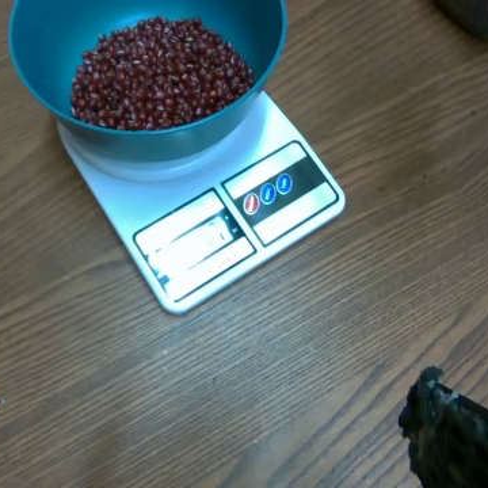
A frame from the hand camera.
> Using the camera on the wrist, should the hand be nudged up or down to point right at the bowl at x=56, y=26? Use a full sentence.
Judging by the wrist camera, the tool tip reaches alignment with the bowl at x=56, y=26 by moving up.
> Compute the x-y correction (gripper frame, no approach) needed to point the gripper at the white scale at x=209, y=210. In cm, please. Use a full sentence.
The in-plane displacement from the gripper axis to the white scale at x=209, y=210 amounts to 0.3 centimetres right and 4.1 centimetres down.
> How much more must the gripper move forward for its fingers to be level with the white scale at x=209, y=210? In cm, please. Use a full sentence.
Measured along the approach axis, the fingertips are short of the white scale at x=209, y=210 by 21.7 centimetres.
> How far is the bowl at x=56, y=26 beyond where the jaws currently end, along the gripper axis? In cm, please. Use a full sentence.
The approach-axis offset between the TCP and the bowl at x=56, y=26 is 26.0 centimetres.
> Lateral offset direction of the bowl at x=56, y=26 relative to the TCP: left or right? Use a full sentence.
Relative to the gripper, the bowl at x=56, y=26 is on the left.
